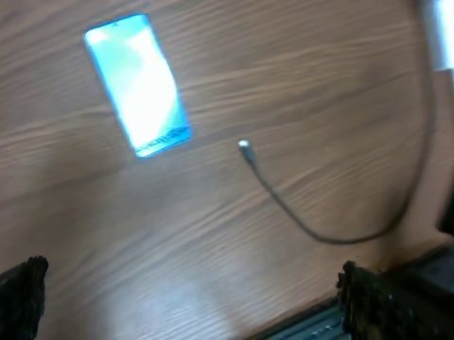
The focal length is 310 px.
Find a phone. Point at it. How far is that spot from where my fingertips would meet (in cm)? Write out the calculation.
Where the fingertips would meet: at (194, 279), depth ≈ 9.5 cm
Phone: at (124, 48), depth ≈ 35.1 cm
Ahead = object depth - fingertip depth = 35.1 - 9.5 = 25.6 cm
Right of the fingertips ≈ -8.3 cm
Down from the fingertips ≈ -17.4 cm
Total distance = √(ahead² + right² + down²) = √(25.6² + (-8.3)² + (-17.4)²) = 32.0 cm
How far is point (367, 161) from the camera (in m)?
0.459
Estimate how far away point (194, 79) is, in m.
0.382
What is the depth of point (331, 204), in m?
0.453
